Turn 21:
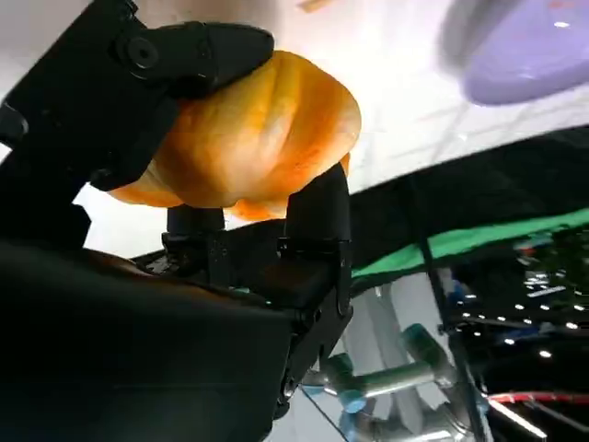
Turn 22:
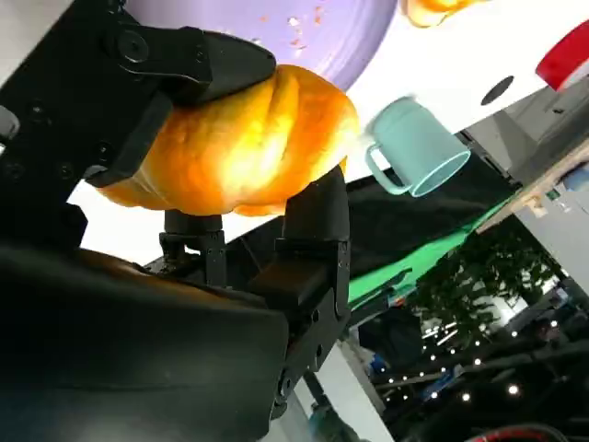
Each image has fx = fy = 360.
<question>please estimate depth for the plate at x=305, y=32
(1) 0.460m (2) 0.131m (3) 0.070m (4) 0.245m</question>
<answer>4</answer>
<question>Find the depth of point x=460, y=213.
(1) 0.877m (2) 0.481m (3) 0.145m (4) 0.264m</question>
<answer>1</answer>
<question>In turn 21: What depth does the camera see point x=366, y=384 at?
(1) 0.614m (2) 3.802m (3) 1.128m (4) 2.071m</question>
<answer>3</answer>
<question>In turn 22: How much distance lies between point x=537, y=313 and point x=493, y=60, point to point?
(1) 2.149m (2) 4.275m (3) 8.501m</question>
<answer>2</answer>
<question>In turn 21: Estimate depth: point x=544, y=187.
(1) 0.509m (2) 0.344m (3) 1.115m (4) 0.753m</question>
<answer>4</answer>
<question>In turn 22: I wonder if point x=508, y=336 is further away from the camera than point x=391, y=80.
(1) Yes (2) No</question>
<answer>1</answer>
